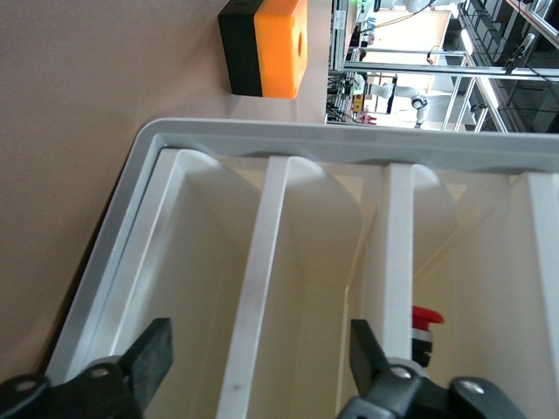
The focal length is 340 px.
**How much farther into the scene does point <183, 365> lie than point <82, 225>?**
57mm

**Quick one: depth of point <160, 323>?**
144mm

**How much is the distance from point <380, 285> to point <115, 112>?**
164mm

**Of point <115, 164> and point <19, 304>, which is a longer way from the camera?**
point <115, 164>

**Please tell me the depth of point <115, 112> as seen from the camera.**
180mm

